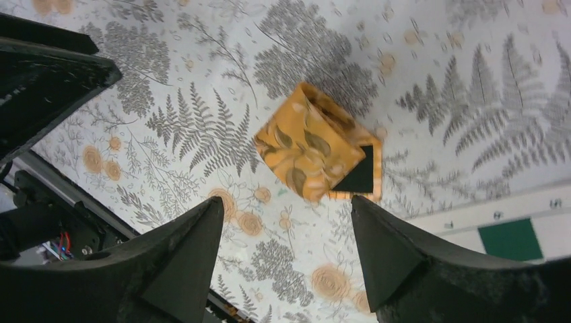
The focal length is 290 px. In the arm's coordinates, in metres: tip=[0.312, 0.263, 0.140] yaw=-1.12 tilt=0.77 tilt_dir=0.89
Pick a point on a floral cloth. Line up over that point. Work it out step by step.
Floral cloth: at (310, 138)
Going straight down, the gripper lands at: (327, 169)
Offset right in the image ~ -0.013 m
Offset up in the image ~ 0.024 m
Image right, in the arm's axes = (cos(yaw), sin(yaw)) = (cos(-1.12), sin(-1.12)) = (0.436, -0.900)
Image up, in the arm's axes = (-sin(yaw), cos(yaw)) = (0.900, 0.436)
Move = offset right * image right + offset up * image up = -0.013 * (0.436, -0.900) + 0.024 * (0.900, 0.436) = (0.016, 0.022) m
Goal = tip + move = (0.312, 0.263) + (0.016, 0.022) = (0.328, 0.285) m
Distance to move = sqrt(0.016**2 + 0.022**2) = 0.027 m
Lined up already (within 0.02 m)? 0.027 >= 0.02, so no
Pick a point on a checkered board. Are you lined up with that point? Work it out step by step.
Checkered board: at (514, 228)
Going straight down, the gripper lands at: (327, 169)
Offset right in the image ~ 0.141 m
Offset up in the image ~ -0.049 m
Image right, in the arm's axes = (cos(yaw), sin(yaw)) = (cos(-1.12), sin(-1.12)) = (0.436, -0.900)
Image up, in the arm's axes = (-sin(yaw), cos(yaw)) = (0.900, 0.436)
Move = offset right * image right + offset up * image up = 0.141 * (0.436, -0.900) + (-0.049) * (0.900, 0.436) = (0.017, -0.148) m
Goal = tip + move = (0.312, 0.263) + (0.017, -0.148) = (0.329, 0.115) m
Distance to move = sqrt(0.017**2 + (-0.148)**2) = 0.149 m
Lined up (within 0.02 m)? 0.149 >= 0.02, so no
